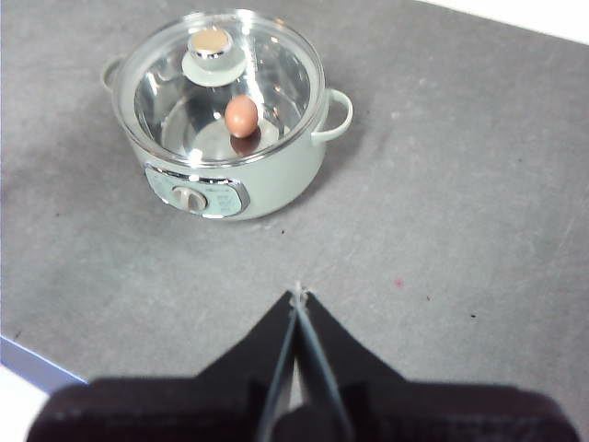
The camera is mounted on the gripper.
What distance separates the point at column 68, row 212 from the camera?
54.9 centimeters.
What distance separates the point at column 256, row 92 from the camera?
55.6 centimeters.
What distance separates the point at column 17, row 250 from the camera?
52.4 centimeters.
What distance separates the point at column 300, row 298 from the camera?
12.8 centimeters.
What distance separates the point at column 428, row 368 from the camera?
45.2 centimeters.
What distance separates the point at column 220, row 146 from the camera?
56.7 centimeters.
